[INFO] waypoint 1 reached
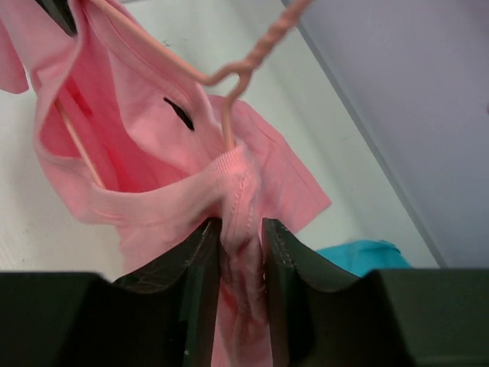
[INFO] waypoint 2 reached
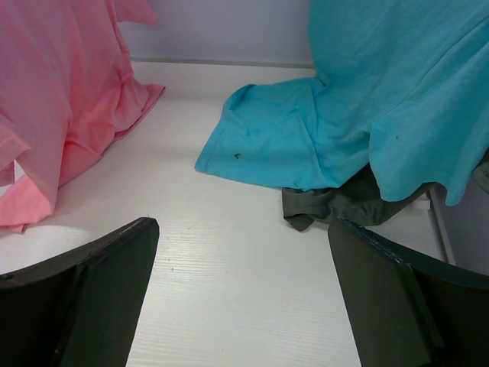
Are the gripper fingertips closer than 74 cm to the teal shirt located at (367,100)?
yes
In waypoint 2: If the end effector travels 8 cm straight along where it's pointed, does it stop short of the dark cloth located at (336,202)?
yes
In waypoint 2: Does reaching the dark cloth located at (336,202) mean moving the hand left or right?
right
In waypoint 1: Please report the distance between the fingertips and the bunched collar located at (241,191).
3.2 cm
